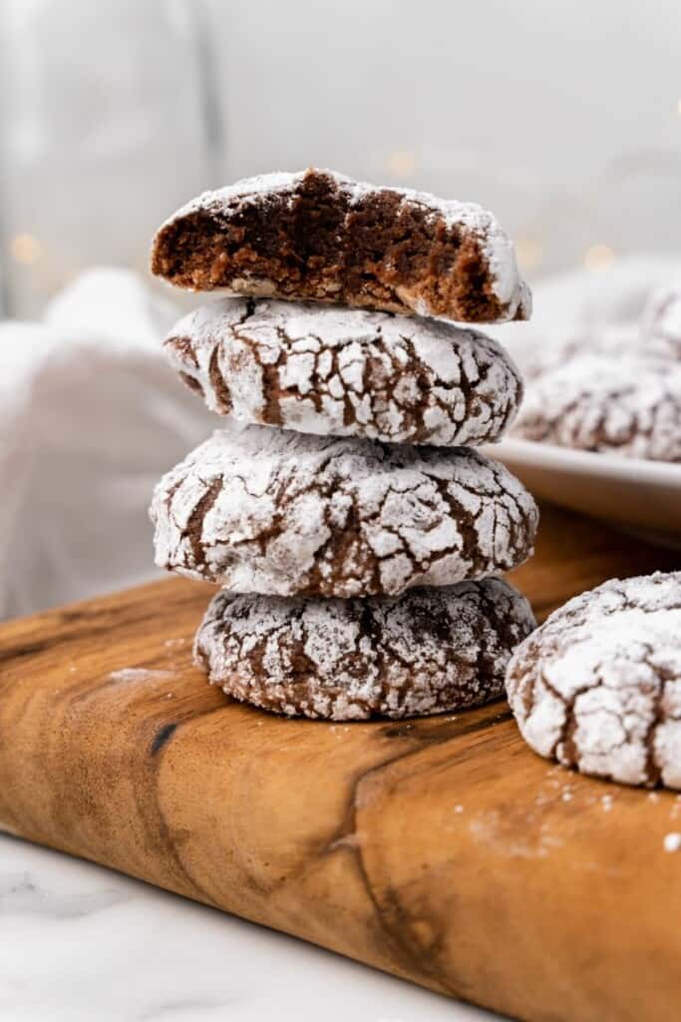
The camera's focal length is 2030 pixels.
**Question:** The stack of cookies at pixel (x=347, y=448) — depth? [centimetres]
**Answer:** 31.6 cm

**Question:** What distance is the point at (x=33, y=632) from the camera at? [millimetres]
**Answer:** 375 mm

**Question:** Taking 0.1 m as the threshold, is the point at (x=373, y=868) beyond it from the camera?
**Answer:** yes

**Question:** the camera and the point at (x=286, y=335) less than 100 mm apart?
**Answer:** no

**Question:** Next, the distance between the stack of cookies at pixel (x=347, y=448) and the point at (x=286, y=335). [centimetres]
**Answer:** 2.1 cm

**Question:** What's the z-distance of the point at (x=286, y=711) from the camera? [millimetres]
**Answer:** 318 mm

